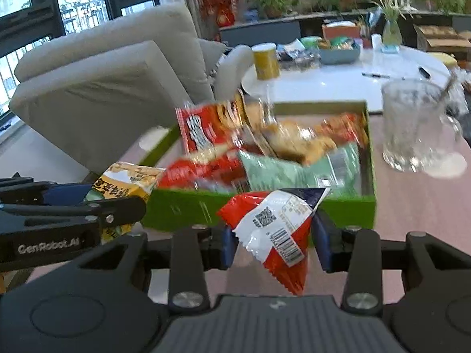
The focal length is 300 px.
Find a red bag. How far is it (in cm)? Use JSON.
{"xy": [271, 223], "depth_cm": 11.2}
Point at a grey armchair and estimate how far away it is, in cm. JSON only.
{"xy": [93, 89], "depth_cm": 57.9}
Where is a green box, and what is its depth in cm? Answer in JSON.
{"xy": [173, 210], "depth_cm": 30.5}
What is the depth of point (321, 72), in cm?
103.1
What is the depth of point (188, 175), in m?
0.317
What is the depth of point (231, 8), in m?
2.386
